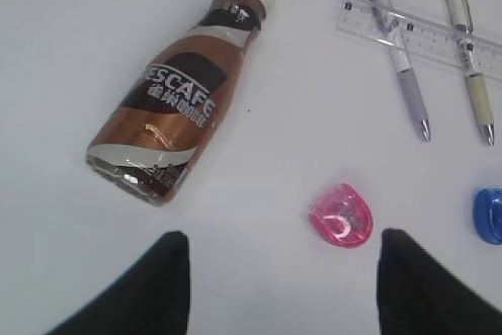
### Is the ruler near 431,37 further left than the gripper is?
no

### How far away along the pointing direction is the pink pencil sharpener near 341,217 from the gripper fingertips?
That'd be 196 millimeters.

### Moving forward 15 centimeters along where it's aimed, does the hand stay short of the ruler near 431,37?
yes

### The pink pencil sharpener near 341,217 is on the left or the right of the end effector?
My answer: right.

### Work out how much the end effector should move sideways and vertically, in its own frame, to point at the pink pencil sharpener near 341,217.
Go 41 millimeters right and 101 millimeters down.

